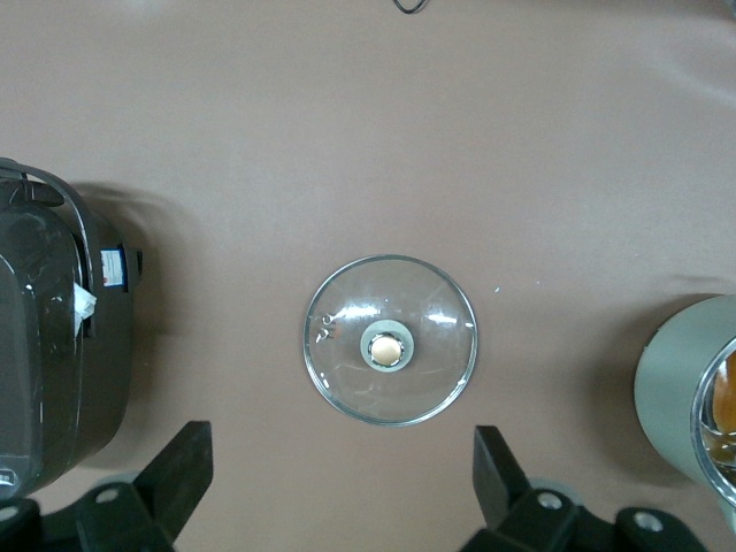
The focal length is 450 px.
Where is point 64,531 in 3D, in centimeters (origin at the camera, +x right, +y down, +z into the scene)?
(-6.9, 5.6, 9.9)

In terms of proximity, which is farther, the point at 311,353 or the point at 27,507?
the point at 311,353

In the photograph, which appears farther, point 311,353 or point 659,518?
point 311,353

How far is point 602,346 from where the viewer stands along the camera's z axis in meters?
0.601

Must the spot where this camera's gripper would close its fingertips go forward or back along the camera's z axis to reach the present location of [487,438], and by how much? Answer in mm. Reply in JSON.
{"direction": "back", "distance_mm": 23}

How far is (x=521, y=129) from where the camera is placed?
1.940ft

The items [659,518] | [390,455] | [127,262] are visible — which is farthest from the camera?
[390,455]

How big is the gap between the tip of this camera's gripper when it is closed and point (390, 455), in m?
0.501

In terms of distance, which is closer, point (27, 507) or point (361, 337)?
point (27, 507)

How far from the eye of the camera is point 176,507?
0.409ft

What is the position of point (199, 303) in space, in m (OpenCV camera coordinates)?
(-0.245, 0.031, 0.634)

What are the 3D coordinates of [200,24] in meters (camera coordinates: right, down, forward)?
(-0.236, -0.354, 0.610)

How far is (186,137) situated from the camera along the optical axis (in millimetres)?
621

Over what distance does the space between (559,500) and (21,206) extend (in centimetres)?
59.0

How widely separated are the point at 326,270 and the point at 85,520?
0.529 metres

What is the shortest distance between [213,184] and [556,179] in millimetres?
469

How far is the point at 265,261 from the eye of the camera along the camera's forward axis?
0.625 m

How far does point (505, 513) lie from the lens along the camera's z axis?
0.115 meters

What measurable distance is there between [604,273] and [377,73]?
0.407 meters

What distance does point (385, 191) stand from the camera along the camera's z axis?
60.8cm

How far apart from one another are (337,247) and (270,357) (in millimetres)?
182

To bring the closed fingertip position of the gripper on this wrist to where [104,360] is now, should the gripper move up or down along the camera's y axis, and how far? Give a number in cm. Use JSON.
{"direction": "down", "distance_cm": 3.4}

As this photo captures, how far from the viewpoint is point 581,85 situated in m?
0.583

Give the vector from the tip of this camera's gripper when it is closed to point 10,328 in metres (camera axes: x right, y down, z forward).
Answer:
(-0.353, -0.015, 0.281)

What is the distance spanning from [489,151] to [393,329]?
27.0 centimetres

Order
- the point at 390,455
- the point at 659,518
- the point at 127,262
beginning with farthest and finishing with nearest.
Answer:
the point at 390,455 → the point at 127,262 → the point at 659,518

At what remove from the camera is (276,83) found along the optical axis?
609mm
